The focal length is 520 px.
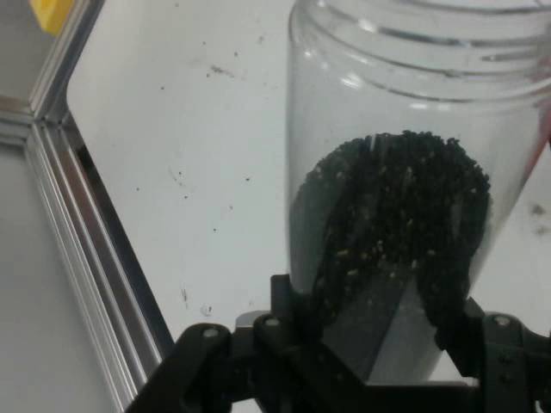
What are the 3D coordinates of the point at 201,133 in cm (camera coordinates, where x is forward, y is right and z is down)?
(51.3, -7.4, -7.2)

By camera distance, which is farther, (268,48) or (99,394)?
(99,394)

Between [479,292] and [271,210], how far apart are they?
182 mm

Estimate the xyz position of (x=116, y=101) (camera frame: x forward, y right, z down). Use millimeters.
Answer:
(641, -195, -129)

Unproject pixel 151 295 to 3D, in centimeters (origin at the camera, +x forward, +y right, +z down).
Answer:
(75.9, -18.1, 13.0)

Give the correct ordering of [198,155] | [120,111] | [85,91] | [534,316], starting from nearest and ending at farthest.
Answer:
1. [534,316]
2. [198,155]
3. [120,111]
4. [85,91]

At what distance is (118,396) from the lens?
2.066ft

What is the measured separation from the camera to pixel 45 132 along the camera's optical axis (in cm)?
91.2

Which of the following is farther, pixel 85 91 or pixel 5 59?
pixel 5 59

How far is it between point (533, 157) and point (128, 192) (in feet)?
1.428

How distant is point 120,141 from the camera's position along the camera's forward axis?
2.052 feet

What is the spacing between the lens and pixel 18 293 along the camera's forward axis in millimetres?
692

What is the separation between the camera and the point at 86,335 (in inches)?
27.17

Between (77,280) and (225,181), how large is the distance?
358 millimetres

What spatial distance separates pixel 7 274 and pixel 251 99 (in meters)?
0.457

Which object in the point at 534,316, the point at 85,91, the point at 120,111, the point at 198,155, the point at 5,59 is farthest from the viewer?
the point at 5,59

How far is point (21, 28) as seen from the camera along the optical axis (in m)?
1.276

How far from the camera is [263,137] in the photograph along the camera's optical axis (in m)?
0.449

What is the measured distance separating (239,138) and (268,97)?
47mm

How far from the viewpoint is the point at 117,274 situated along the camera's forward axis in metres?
0.739

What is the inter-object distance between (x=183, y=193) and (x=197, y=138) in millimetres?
56

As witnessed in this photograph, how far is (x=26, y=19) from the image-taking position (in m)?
1.319
